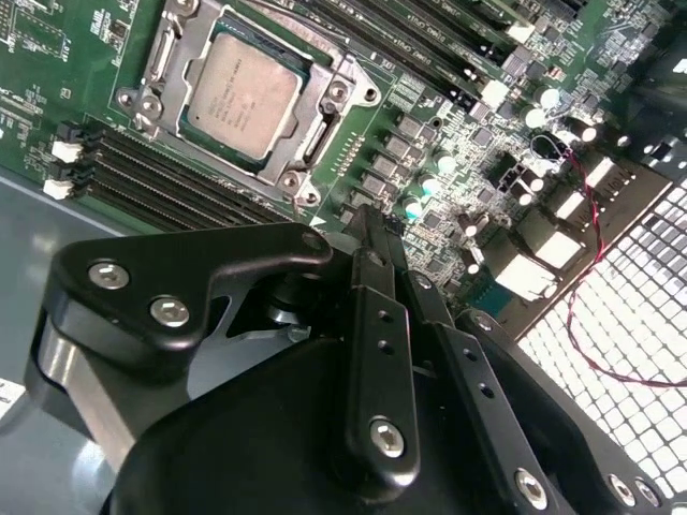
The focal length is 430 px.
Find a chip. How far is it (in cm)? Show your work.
Location: (247, 93)
Opposite edges: (219, 142), (265, 54)
Apparent span = sqrt((265 - 219)^2 + (142 - 54)^2) = 99 px
True span ≈ 4.3 cm
Distance from the camera = focal length * true span / apparent span = 430 * 4.3 / 99 = 18.7 cm
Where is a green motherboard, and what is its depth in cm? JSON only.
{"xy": [440, 88], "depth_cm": 17.9}
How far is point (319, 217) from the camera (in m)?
0.215
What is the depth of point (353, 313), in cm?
9.1
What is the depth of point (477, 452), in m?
0.070
